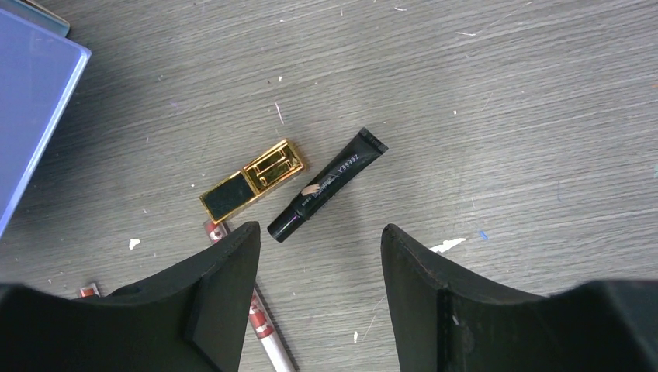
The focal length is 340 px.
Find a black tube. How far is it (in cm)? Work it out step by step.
Location: (364, 149)
Opposite edges: (274, 238), (375, 138)
Span in pixels = √((375 − 274)² + (238 − 138)²) = 142 px
Actual span ≈ 9.7 cm
Distance = focal length × actual span / span in pixels = 340 × 9.7 / 142 = 23.2 cm
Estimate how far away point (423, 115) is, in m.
0.230
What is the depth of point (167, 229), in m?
0.257
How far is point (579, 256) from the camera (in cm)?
22.0
